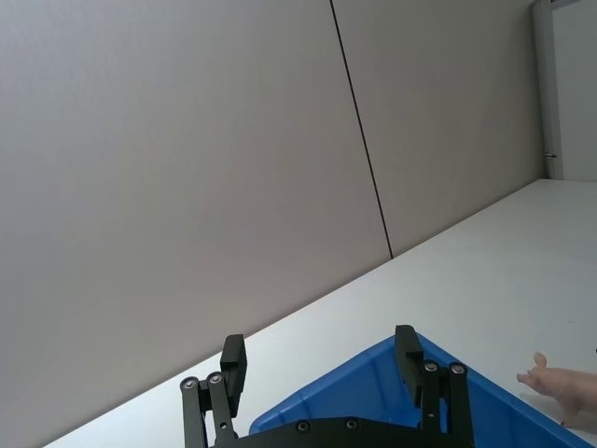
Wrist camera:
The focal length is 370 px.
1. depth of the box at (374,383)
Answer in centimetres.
33.6 centimetres
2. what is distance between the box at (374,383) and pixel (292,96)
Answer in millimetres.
388 millimetres
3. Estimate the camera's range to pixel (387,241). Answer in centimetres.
64.5 centimetres
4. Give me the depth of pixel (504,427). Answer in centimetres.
26.3 centimetres
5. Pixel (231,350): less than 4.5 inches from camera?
nope
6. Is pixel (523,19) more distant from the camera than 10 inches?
yep
